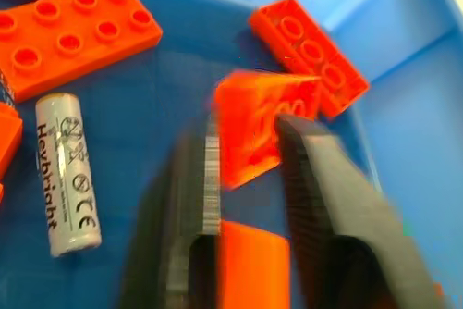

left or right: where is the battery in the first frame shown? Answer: Left.
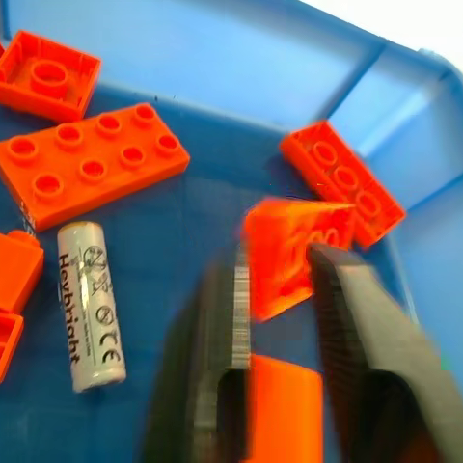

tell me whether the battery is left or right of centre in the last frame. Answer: Left.
